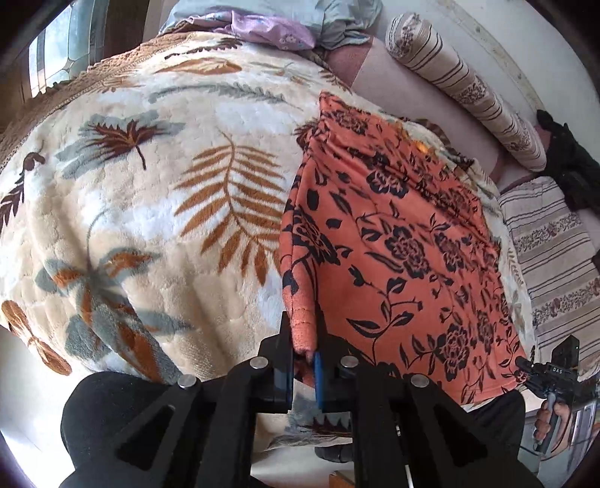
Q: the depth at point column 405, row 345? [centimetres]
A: The camera is 18 cm from point column 405, row 345.
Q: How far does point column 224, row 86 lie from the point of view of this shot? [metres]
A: It's roughly 0.28 m from the lens.
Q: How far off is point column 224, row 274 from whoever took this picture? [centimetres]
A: 16 cm.
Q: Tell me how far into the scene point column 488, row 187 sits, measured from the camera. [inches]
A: I'd estimate 24 in.
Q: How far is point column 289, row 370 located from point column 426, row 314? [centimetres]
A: Looks like 19 cm.
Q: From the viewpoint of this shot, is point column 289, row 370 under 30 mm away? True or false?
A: False.
